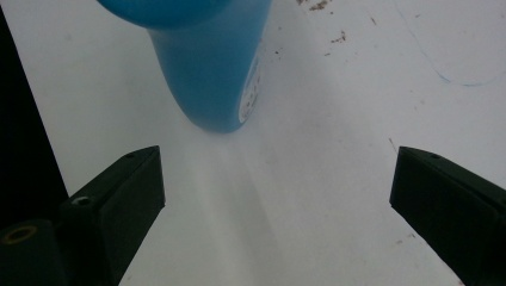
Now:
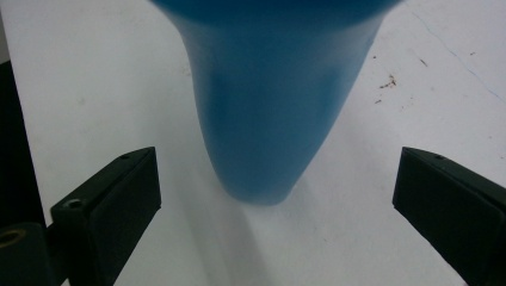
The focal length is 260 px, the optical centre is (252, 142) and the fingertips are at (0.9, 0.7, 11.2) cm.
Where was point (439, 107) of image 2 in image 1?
[377, 63]
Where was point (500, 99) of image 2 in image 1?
[428, 59]
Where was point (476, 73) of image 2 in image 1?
[416, 34]
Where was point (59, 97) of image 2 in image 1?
[47, 32]
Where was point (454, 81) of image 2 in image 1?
[395, 40]
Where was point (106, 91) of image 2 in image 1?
[90, 29]
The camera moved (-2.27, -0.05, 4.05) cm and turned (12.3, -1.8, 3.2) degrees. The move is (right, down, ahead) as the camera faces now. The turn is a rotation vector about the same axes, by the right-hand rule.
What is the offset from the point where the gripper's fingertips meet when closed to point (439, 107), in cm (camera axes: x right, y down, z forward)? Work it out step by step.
Same point in image 1: (377, 63)
Lens distortion: small
Corrected for the turn = (377, 63) rotated by (-12.3, 1.8, -3.2) degrees = (379, 114)
Shift in x = 379 − 439 = -60 px
Pixels from centre = 379 − 252 = 127 px
Depth = (focal length × move right − pixels from centre × move ahead) / shift = (260 × (-2.27) − 127 × 4.05) / (-60) = (-590.2 − 514.35) / (-60) = -1104.55 / (-60) = 18.4 cm
Right of the camera = (x − centre x) × depth / focal length = (439 − 252) × 18.4 / 260 = 13.2 cm
Down from the camera = (y − centre y) × depth / focal length = (107 − 142) × 18.4 / 260 = -2.5 cm
From the fingertips = (right, down, depth) − fingertips = (13.2, -2.5, 18.4) − (0.9, 0.7, 11.2) = (12.3, -3.2, 7.2) cm
Between the fingers? no
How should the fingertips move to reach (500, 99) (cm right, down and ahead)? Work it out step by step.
Same point in image 1: (428, 59)
Lens distortion: small
Corrected for the turn = (428, 59) rotated by (-12.3, 1.8, -3.2) degrees = (428, 107)
Shift in x = 428 − 500 = -72 px
Pixels from centre = 428 − 252 = 176 px
Depth = (focal length × move right − pixels from centre × move ahead) / shift = (260 × (-2.27) − 176 × 4.05) / (-72) = (-590.2 − 712.8) / (-72) = -1303 / (-72) = 18.1 cm
Right of the camera = (x − centre x) × depth / focal length = (500 − 252) × 18.1 / 260 = 17.3 cm
Down from the camera = (y − centre y) × depth / focal length = (99 − 142) × 18.1 / 260 = -3.0 cm
From the fingertips = (right, down, depth) − fingertips = (17.3, -3.0, 18.1) − (0.9, 0.7, 11.2) = (16.4, -3.7, 6.9) cm
Between the fingers? no
